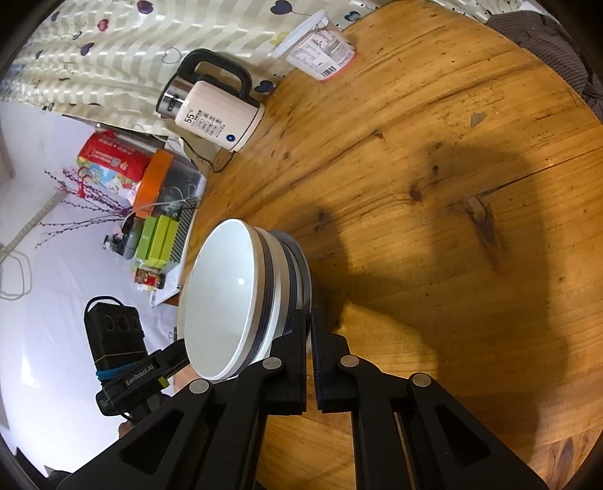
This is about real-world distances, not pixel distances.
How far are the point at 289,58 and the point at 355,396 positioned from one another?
0.382 metres

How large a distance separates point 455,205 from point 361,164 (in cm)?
9.4

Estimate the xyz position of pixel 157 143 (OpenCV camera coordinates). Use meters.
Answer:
(-0.567, -0.442, 0.705)

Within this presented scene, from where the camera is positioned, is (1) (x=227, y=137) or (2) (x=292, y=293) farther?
(1) (x=227, y=137)

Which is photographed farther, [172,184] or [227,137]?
[172,184]

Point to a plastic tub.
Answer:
(320, 53)

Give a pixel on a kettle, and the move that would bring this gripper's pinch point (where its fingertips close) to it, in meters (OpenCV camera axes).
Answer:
(214, 117), offset (-0.189, -0.338, 0.283)

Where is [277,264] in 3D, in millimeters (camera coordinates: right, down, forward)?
(-13, 5, 128)

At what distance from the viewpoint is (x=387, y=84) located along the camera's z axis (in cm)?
18.3

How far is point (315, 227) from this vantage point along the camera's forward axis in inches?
8.25

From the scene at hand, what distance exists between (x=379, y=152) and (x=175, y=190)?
802mm

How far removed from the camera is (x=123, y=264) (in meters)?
1.048

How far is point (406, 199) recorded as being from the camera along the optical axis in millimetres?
143

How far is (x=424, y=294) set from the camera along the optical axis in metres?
0.118

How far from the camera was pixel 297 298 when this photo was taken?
128mm

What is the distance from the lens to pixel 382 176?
0.539 feet

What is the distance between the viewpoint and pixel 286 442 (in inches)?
6.17

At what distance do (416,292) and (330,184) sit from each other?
5.12 inches

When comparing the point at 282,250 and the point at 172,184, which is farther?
the point at 172,184
